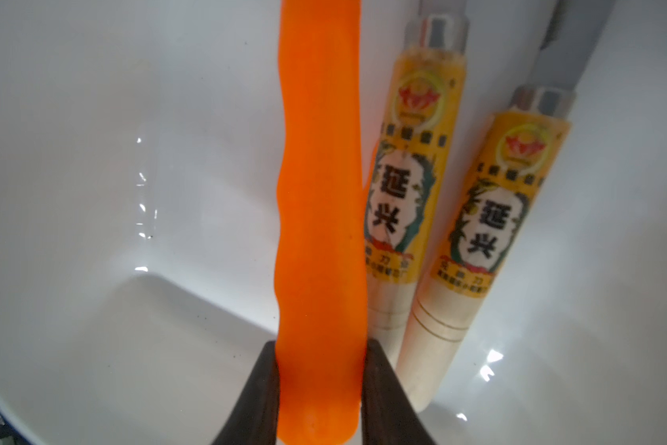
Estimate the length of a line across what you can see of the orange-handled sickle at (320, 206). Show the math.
Real size ≈ 2.5 cm
Endpoints: (278, 207), (362, 206)
Size in the image = √((362 - 278)² + (207 - 206)²) = 84 px
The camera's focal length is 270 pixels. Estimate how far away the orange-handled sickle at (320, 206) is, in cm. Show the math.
Depth = focal length × real size / size in the image = 270 × 2.5 / 84 = 8.0 cm
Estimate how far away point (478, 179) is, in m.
0.099
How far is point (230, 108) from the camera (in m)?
0.120
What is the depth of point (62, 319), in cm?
11.7
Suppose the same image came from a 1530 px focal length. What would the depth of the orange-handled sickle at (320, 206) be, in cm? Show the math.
Depth = focal length × real size / size in the image = 1530 × 2.5 / 84 = 45.5 cm
